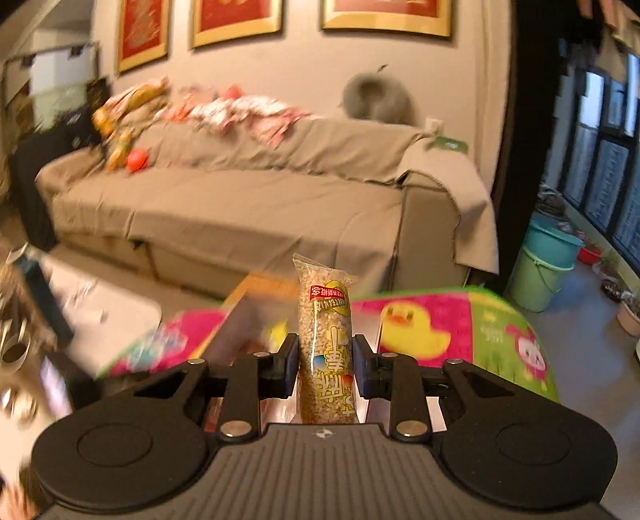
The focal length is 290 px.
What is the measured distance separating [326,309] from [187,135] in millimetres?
1738

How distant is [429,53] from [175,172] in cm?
147.2

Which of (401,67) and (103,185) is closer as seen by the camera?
(401,67)

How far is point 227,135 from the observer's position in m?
1.410

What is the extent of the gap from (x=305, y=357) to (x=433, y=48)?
156.4 centimetres

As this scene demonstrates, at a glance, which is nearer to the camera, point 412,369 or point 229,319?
point 412,369

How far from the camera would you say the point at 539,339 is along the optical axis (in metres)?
1.107

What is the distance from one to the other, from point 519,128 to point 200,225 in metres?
1.204

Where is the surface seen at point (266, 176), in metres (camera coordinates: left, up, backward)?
(0.267, 0.424, -1.306)

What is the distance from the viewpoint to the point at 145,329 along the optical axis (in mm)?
571

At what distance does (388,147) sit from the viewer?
1.235 meters

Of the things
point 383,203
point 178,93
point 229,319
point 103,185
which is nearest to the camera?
point 229,319

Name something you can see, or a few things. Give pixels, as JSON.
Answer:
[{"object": "clear-wrapped puffed-grain bar", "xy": [326, 348]}]

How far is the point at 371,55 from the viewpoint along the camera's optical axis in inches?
47.06

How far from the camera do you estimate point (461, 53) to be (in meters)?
1.053

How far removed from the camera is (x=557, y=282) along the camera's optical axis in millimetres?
1128

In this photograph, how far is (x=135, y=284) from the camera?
4.164 feet

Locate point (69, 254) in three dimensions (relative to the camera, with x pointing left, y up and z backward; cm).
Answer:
(173.0, 10.1, -147.1)
